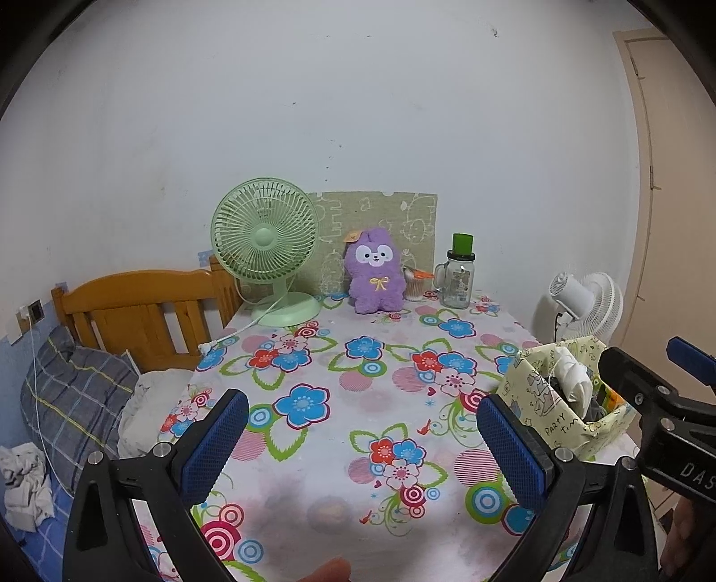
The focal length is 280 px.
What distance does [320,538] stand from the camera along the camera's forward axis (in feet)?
0.652

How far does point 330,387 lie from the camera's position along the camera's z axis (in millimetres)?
415

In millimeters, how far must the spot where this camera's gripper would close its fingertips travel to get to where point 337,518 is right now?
197

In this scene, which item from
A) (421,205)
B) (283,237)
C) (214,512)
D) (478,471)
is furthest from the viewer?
(421,205)

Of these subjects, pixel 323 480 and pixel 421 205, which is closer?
pixel 323 480

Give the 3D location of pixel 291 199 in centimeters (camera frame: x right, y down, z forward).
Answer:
(-13.1, -21.1, 47.4)

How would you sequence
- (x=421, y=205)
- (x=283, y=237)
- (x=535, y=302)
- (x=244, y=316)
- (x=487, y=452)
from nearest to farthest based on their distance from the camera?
(x=487, y=452)
(x=283, y=237)
(x=244, y=316)
(x=421, y=205)
(x=535, y=302)

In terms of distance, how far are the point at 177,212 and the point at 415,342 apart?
72.3cm

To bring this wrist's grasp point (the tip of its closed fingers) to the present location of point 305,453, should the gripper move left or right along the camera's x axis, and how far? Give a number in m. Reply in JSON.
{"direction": "left", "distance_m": 0.067}

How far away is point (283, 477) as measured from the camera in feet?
0.868

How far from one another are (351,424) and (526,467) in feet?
1.002

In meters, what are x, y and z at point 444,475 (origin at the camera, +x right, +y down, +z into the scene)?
(0.095, 0.186, 0.265)

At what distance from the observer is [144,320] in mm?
700

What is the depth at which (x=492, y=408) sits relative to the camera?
0.096 metres

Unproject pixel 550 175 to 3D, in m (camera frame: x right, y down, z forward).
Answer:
(0.627, -0.456, 0.669)

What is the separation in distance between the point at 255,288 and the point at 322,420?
0.513 metres

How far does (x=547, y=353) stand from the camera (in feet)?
1.036

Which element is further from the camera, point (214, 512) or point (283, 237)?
point (283, 237)

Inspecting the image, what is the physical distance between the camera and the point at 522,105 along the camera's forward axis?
22.35 inches

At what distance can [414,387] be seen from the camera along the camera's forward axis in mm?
411

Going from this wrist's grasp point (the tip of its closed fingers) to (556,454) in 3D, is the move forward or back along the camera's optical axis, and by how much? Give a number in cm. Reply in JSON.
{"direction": "back", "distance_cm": 6.8}

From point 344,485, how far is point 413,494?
0.251ft

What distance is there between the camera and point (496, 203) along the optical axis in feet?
2.315

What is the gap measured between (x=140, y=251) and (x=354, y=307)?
27.48 inches

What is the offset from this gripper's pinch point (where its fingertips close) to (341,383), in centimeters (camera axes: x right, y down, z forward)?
(-3.1, 7.7, 29.4)

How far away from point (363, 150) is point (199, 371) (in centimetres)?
63.5
